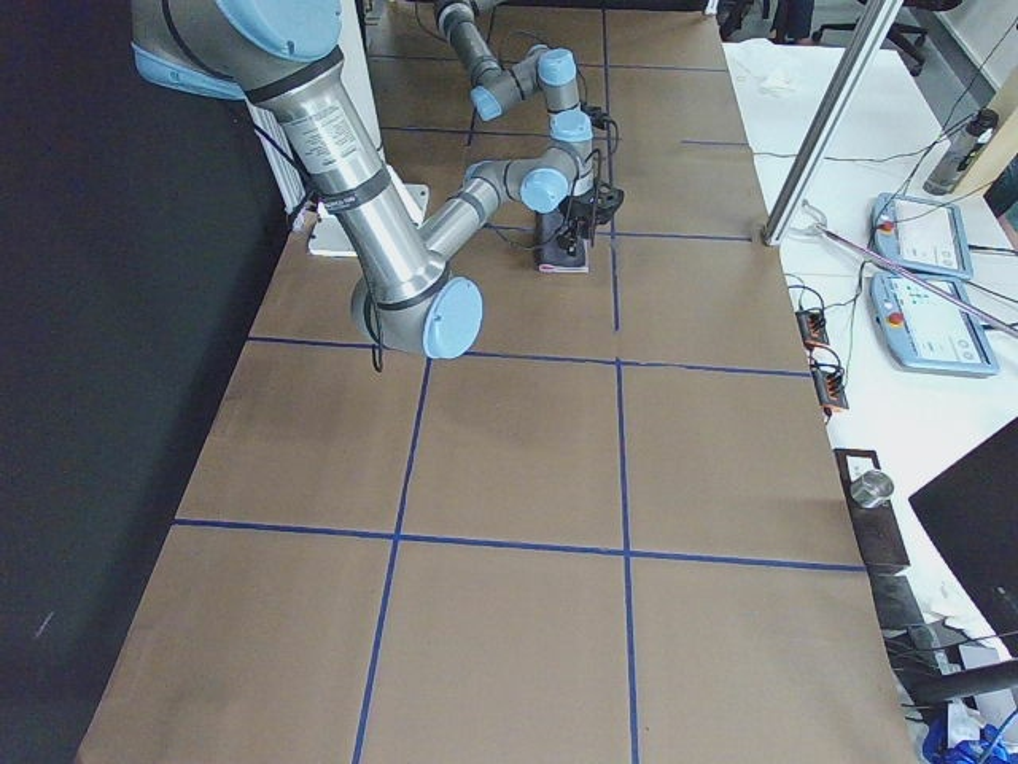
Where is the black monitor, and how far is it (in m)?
(971, 510), 0.879 m
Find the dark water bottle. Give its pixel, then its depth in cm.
(982, 124), 157.0 cm
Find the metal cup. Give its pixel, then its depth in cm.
(870, 489), 107.8 cm
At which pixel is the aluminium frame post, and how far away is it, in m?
(874, 24), 1.015 m
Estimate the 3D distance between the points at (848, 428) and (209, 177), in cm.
145.6
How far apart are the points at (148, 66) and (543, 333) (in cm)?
82.9
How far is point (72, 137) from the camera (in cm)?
82.5
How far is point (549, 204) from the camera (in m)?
1.055
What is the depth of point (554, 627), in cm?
93.6
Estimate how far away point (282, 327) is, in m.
1.285
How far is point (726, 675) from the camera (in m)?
0.898
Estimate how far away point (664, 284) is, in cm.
136.5
